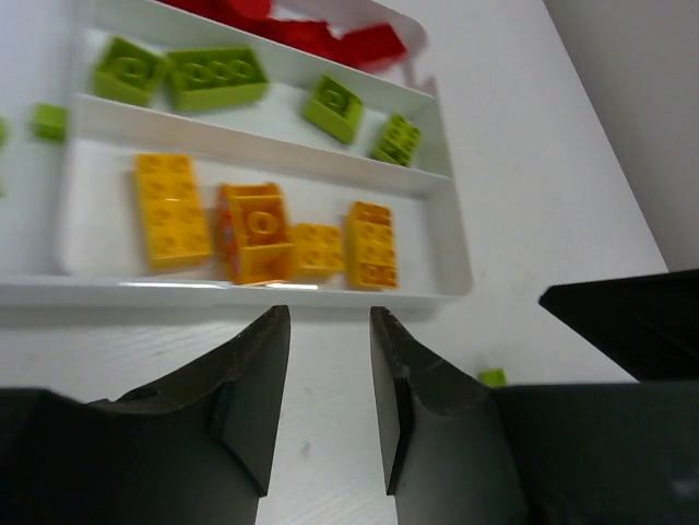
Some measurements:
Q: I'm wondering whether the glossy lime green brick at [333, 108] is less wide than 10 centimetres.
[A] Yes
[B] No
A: [A]
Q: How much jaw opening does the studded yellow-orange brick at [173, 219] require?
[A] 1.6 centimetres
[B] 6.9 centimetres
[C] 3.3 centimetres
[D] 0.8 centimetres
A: [C]
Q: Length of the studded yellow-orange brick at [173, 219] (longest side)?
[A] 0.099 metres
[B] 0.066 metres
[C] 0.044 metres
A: [B]
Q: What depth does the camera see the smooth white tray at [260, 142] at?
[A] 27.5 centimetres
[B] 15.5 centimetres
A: [A]
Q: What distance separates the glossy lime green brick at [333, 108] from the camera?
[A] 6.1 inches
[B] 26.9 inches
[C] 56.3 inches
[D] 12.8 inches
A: [D]
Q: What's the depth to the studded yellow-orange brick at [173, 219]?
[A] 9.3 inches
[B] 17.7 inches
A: [A]
